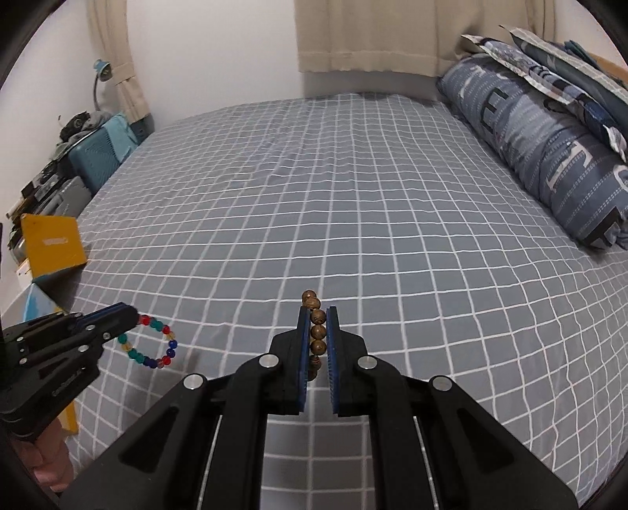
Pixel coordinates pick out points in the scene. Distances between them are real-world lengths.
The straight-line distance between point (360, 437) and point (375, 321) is 13.0 cm.
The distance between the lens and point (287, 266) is 33.6 cm.
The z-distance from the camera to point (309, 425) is 18.8 cm.
